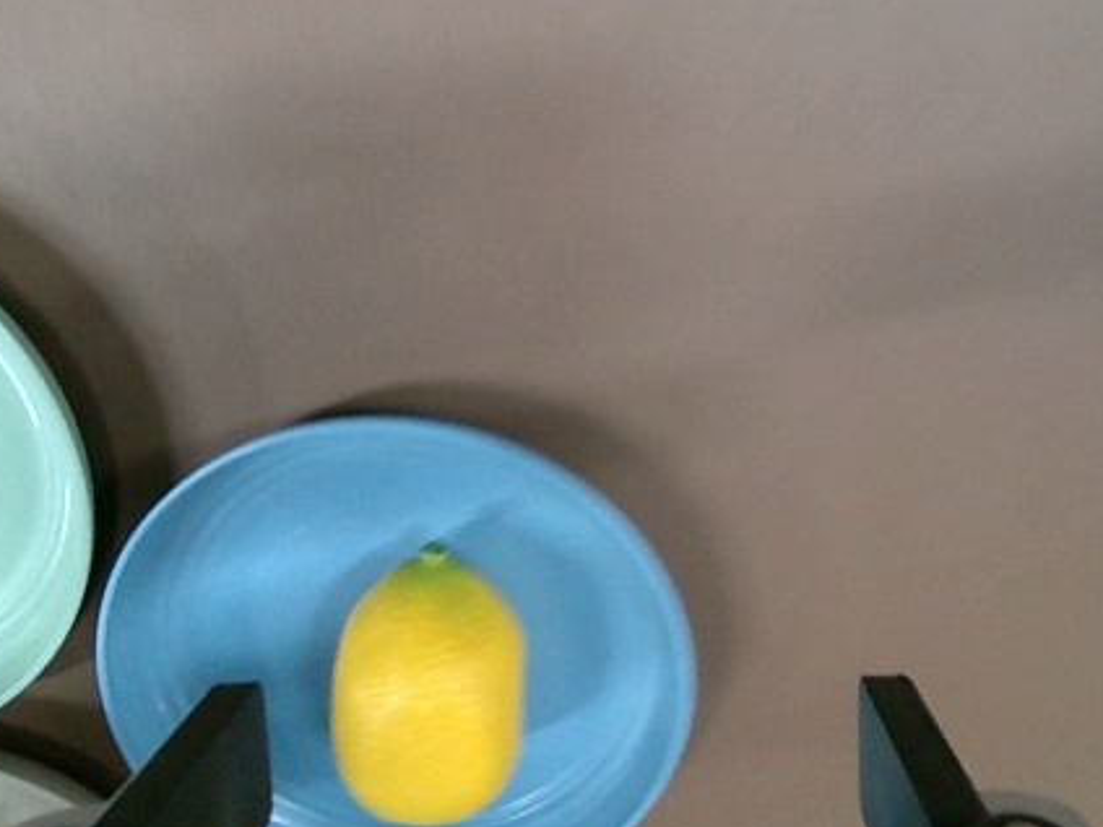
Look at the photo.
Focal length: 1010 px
Please work out how wide the lemon is.
[A] 11.5 centimeters [B] 5.9 centimeters
[B] 5.9 centimeters
Okay, and how long is the lemon?
[A] 8.6 centimeters [B] 5.9 centimeters [C] 12.4 centimeters [D] 18.0 centimeters
[A] 8.6 centimeters
depth from camera for the lemon
[A] 12.9 centimeters [B] 19.7 centimeters [C] 30.3 centimeters
[C] 30.3 centimeters
